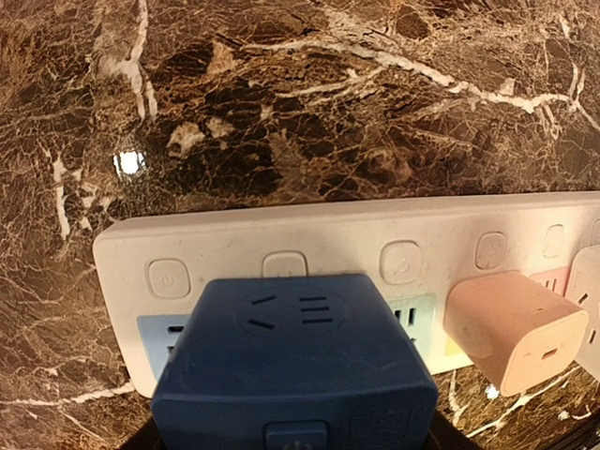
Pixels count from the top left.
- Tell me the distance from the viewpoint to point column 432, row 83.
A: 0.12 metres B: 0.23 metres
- A
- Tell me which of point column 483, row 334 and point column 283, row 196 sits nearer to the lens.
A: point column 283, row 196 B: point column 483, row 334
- B
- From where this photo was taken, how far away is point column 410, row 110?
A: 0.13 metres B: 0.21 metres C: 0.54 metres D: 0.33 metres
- A
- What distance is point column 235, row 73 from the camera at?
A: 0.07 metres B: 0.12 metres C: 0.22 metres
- B
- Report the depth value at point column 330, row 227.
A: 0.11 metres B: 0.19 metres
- A
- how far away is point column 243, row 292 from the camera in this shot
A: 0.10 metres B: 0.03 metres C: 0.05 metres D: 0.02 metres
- A
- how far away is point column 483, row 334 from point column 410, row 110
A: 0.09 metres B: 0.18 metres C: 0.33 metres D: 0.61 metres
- A
